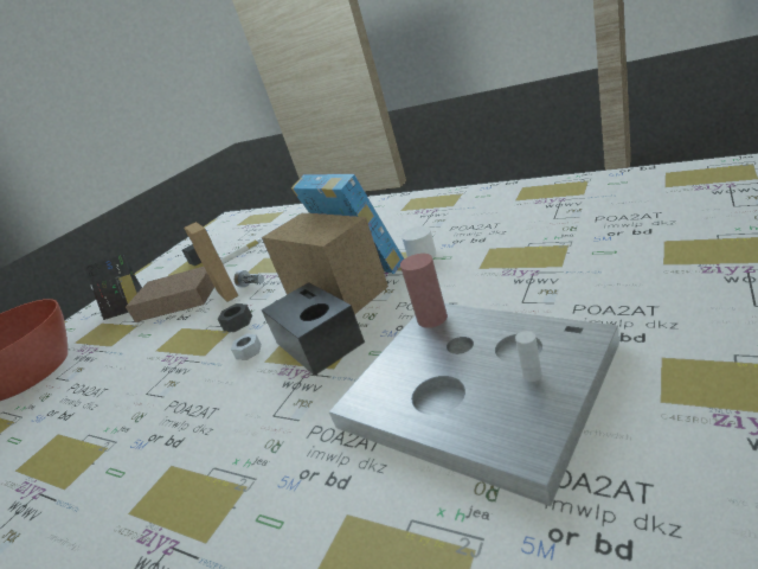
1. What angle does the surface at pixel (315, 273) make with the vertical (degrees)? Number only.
0
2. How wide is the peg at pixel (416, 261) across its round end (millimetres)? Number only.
28
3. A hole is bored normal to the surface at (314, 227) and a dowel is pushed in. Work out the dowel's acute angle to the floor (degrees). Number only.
90
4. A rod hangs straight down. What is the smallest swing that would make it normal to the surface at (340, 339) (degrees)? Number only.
90
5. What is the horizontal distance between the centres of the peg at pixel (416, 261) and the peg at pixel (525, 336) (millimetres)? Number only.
117
